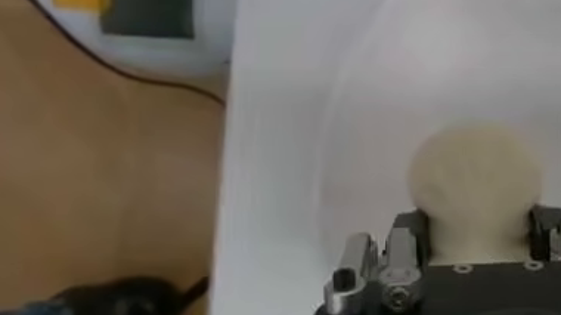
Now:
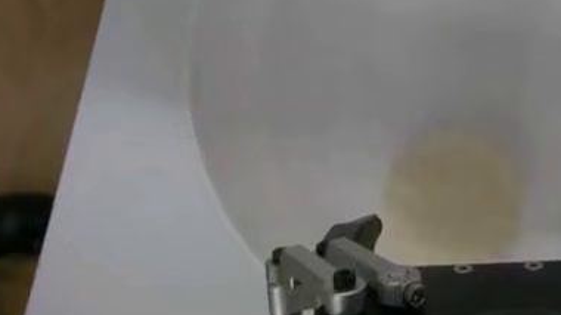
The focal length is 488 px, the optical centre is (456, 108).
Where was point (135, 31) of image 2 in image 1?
[257, 199]
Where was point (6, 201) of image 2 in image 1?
[117, 287]
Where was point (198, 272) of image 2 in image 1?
out of view
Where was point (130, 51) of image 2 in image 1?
[255, 219]
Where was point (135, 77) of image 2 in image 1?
[263, 244]
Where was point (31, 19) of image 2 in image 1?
[115, 113]
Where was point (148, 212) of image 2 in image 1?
out of view
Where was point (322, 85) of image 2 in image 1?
hidden
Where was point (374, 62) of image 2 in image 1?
hidden
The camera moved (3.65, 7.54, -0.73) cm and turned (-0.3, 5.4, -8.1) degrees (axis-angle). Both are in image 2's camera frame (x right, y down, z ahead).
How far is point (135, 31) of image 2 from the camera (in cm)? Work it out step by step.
Same point in image 1: (257, 199)
Lens distortion: small
Corrected for the turn = (257, 199) rotated by (0.3, -5.4, 8.1) degrees = (190, 167)
Disparity in y = 167 − 31 = 136 px
Pixels from centre = 167 − 108 = 59 px
Depth = (focal length × move down − pixels from centre × move ahead) / disparity = (488 × 7.54 − 59 × (-0.73)) / 136 = (3679.52 − (-43.07)) / 136 = 3722.59 / 136 = 27.4 cm
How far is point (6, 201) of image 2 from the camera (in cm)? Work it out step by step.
Same point in image 1: (117, 287)
Lens distortion: too large to triangulate
Depth by eye ≈ 94.5 cm
